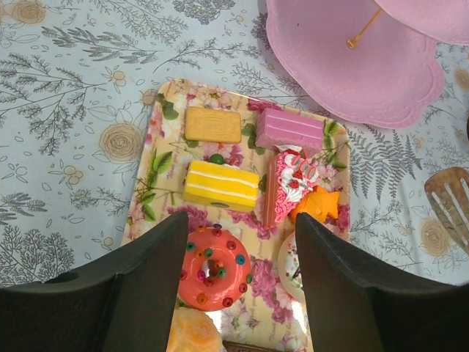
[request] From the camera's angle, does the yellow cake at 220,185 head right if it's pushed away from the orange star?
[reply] no
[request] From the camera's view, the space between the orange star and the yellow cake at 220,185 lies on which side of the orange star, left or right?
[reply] left
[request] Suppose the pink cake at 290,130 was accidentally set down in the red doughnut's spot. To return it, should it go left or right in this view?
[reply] right
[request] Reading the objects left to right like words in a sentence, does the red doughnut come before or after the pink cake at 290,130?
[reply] before
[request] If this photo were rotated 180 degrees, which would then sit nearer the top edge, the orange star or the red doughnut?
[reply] the red doughnut
